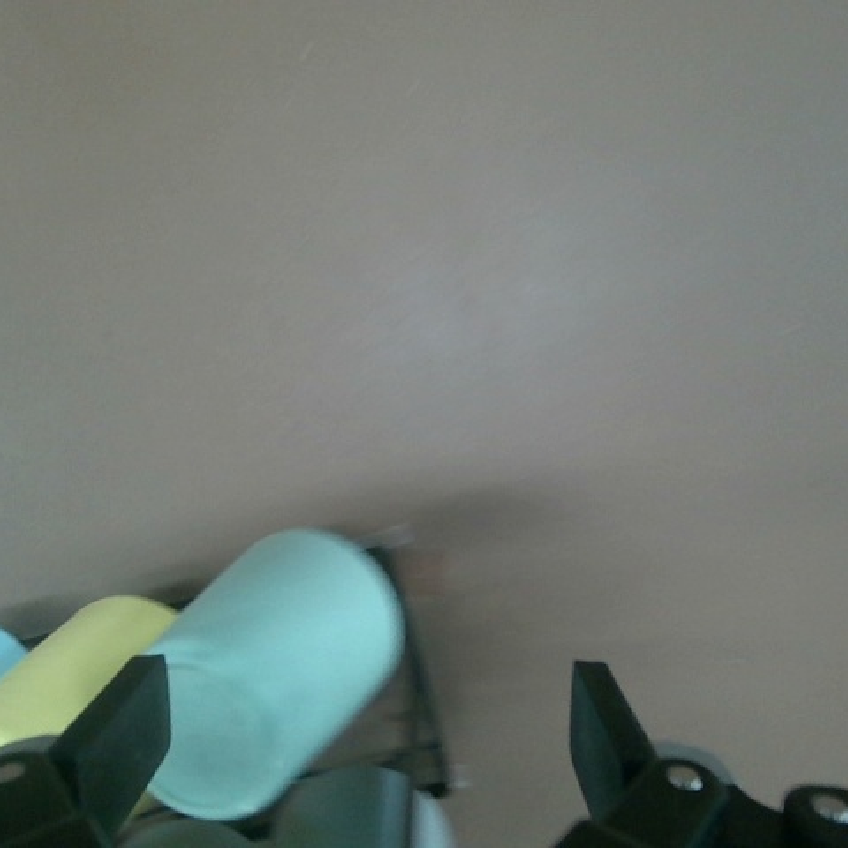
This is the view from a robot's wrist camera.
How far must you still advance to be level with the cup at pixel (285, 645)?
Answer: About 50mm, forward only.
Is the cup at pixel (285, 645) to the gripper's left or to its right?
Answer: Left.
